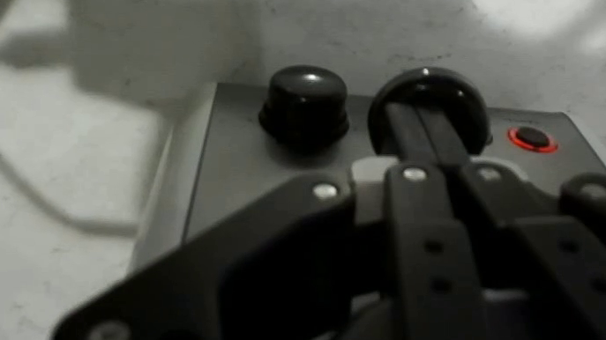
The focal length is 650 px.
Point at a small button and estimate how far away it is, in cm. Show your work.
Position in the image: (529, 138)
Edge pixels: (508, 133), (557, 145)
Apparent size = √((557 − 508)² + (145 − 133)²) = 50 px
True size ≈ 1.6 cm
Depth = focal length × true size ÷ apparent size = 650 × 1.6 ÷ 50 = 20.8 cm
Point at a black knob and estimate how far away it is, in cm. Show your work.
Position in the image: (302, 116)
Edge pixels: (303, 65), (303, 152)
Apparent size = 152 − 65 = 87 px
True size ≈ 2.9 cm
Depth = focal length × true size ÷ apparent size = 650 × 2.9 ÷ 87 = 21.7 cm
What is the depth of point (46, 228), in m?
0.293
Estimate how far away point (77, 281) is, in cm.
30.9
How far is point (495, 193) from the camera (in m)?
0.121
